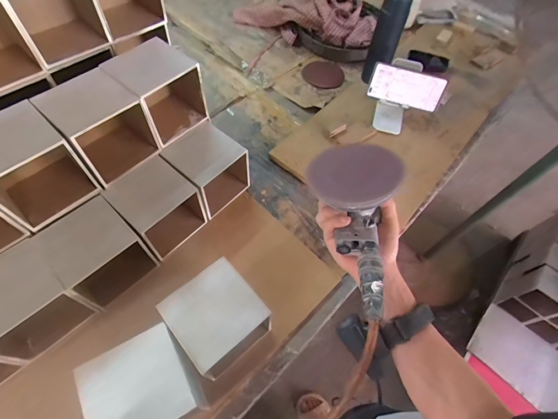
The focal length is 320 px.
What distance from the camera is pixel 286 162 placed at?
0.694 meters

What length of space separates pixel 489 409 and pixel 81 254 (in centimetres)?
52.5

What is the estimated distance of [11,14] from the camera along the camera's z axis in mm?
419

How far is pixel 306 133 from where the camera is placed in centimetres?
75.8

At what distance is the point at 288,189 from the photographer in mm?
671

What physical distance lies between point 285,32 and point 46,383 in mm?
992

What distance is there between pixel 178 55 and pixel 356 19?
653mm

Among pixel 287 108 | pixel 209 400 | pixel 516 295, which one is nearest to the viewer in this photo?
pixel 209 400

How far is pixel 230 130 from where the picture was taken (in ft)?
2.444

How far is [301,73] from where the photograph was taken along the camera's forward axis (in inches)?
35.01

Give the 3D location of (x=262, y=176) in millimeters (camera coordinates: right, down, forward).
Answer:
(-35, -71, 686)

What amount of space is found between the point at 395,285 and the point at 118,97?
0.460 metres

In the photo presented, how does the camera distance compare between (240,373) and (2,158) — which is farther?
(240,373)

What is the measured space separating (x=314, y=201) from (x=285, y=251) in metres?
0.125

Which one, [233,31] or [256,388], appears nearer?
[256,388]

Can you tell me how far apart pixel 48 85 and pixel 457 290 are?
5.770ft

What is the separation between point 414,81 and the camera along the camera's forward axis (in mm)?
702

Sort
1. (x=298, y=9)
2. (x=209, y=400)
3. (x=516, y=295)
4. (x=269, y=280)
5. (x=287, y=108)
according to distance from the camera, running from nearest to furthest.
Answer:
(x=209, y=400)
(x=269, y=280)
(x=287, y=108)
(x=298, y=9)
(x=516, y=295)

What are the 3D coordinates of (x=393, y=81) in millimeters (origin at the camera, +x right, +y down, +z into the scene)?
(262, -292, 719)

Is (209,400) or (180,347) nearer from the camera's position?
(180,347)

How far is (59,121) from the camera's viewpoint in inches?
17.03

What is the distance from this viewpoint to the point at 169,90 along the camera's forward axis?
0.614 metres

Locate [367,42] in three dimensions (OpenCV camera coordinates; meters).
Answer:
(0.240, -0.453, 0.856)
